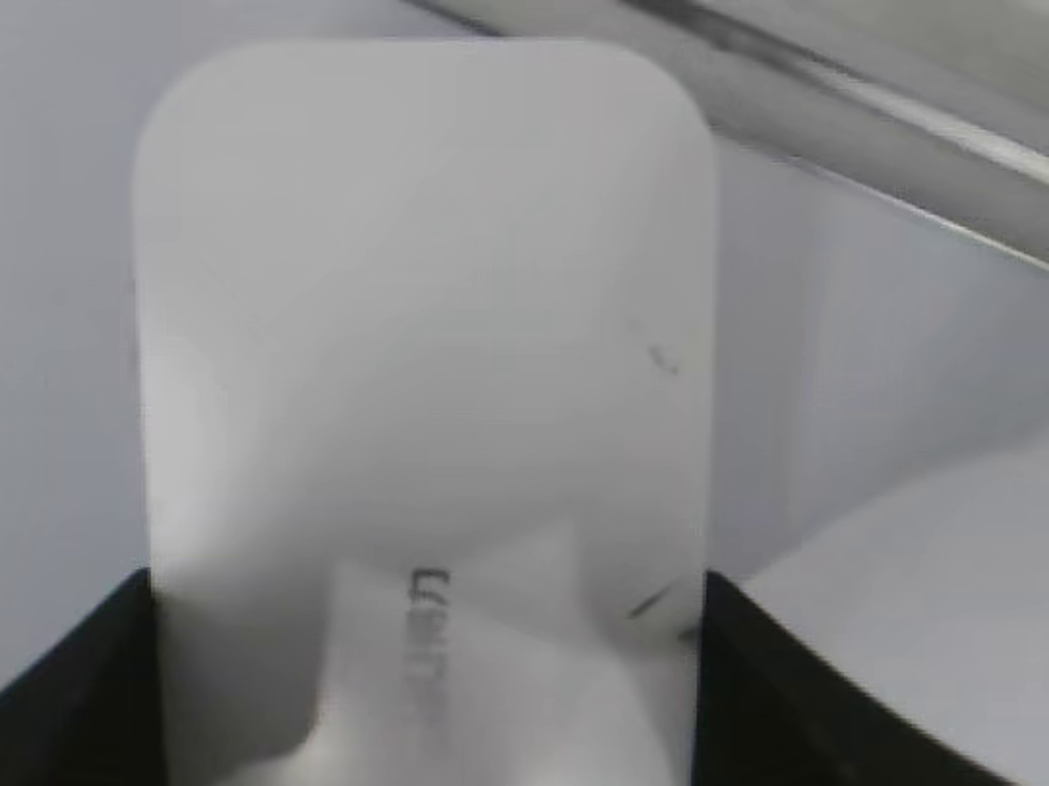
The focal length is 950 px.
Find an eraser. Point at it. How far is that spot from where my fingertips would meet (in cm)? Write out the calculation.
Where the fingertips would meet: at (425, 627), depth ≈ 12.1 cm
Eraser: at (420, 446), depth ≈ 10.0 cm
Ahead = object depth − fingertip depth = 10.0 − 12.1 = -2.1 cm
Right of the fingertips ≈ 0.0 cm
Down from the fingertips ≈ -2.4 cm
Straight-line distance = √(ahead² + right² + down²) = √((-2.1)² + 0.0² + (-2.4)²) = 3.2 cm
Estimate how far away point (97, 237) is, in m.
0.13
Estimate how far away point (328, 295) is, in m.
0.10
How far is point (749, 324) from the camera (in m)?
0.13
